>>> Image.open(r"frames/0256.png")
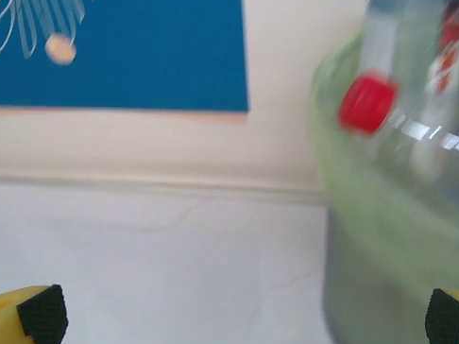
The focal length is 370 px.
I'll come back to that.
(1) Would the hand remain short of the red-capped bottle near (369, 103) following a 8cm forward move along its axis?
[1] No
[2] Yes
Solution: 2
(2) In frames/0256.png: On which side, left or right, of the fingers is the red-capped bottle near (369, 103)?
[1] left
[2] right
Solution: 2
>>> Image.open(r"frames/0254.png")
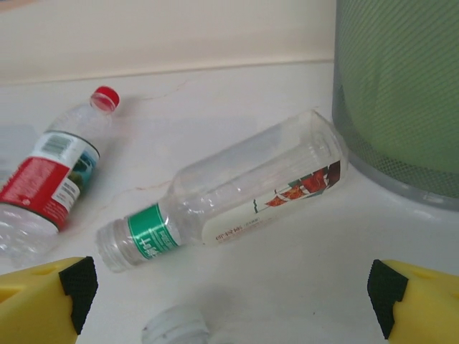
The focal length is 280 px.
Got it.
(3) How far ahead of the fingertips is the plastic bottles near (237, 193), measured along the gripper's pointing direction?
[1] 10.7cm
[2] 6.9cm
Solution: 1
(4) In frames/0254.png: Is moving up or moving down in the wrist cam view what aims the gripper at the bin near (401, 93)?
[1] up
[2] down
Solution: 1
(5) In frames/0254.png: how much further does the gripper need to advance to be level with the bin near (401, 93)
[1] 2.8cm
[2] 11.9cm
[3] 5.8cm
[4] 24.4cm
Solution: 2
